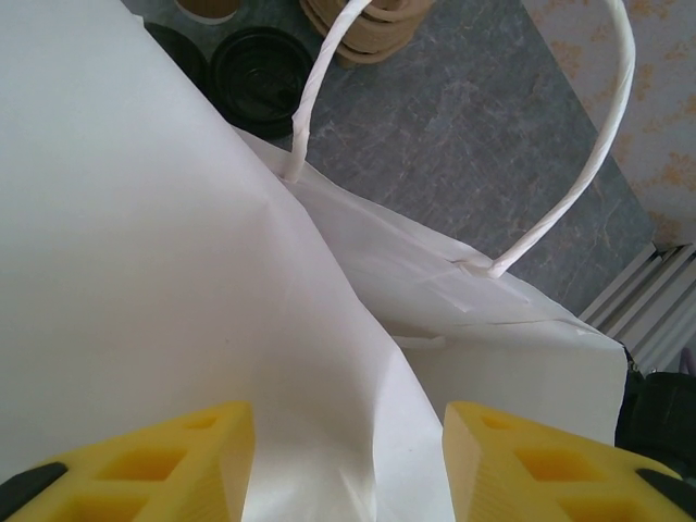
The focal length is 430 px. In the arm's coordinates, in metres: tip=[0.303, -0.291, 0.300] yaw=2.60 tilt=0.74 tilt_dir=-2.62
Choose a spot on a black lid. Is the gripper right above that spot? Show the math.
Black lid: pixel (259, 64)
Spot straight below the gripper: (325, 410)
Gap right in the picture ≈ 0.025 m (measured in the arm's xy plane; from this camera angle, the point appears left of the landing spot)
Gap up in the picture ≈ 0.259 m
Picture right, in the arm's axes = (cos(yaw), sin(yaw)) = (cos(2.60), sin(2.60)) = (-0.857, 0.516)
Picture up, in the arm's axes = (-sin(yaw), cos(yaw)) = (-0.516, -0.857)
Move = gap right · picture right + gap up · picture up = 0.025 · (-0.857, 0.516) + 0.259 · (-0.516, -0.857) = (-0.155, -0.209) m
New position = tip + move = (0.303, -0.291) + (-0.155, -0.209) = (0.148, -0.500) m
Length of the move = √((-0.155)² + (-0.209)²) = 0.260 m
Lined up (within 0.02 m)? 0.260 ≥ 0.02, so no
